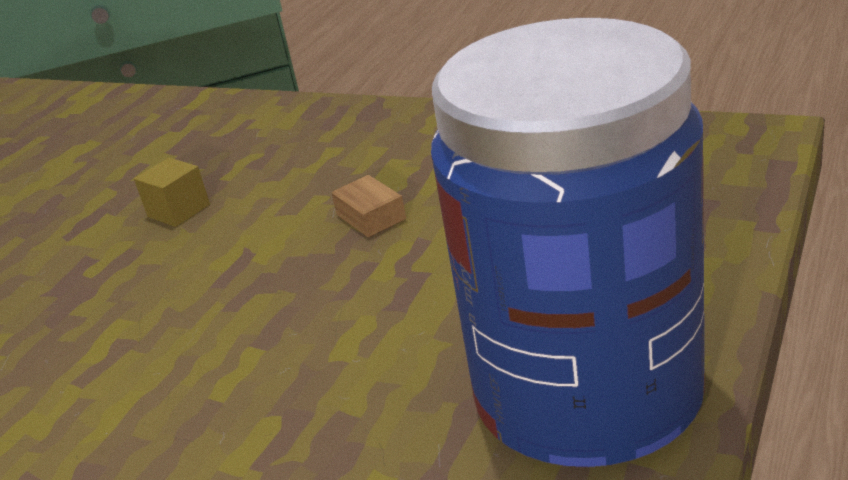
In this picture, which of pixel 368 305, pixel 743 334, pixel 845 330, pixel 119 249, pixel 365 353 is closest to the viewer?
pixel 743 334

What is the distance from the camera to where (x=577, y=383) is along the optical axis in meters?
0.278

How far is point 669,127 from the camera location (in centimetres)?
24.9

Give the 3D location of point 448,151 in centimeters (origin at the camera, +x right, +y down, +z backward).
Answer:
(0.7, -2.4, -26.9)

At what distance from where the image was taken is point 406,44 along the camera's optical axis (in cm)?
299.1

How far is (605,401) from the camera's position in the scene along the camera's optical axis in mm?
281

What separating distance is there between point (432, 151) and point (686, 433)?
12.0 centimetres

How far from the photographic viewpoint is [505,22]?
3014mm

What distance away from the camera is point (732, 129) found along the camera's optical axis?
0.463m

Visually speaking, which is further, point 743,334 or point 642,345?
point 743,334

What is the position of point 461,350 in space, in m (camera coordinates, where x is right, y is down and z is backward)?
(0.014, 0.040, -0.360)

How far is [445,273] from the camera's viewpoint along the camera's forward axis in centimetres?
40.2

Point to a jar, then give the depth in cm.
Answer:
[576, 235], 25.1 cm

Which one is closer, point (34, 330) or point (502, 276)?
point (502, 276)

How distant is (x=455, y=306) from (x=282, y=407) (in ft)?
0.254

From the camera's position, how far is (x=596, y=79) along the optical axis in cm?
25.5

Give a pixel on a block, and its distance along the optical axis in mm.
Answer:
(369, 205), 429 mm

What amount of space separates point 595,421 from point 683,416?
3.1 cm

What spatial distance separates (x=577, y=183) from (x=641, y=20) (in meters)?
2.750
